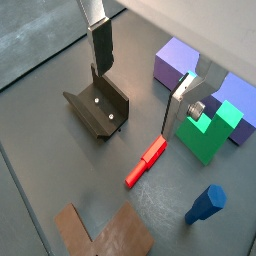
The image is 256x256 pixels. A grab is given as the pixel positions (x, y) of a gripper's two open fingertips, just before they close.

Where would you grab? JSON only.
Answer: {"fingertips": [[195, 184], [218, 226]]}

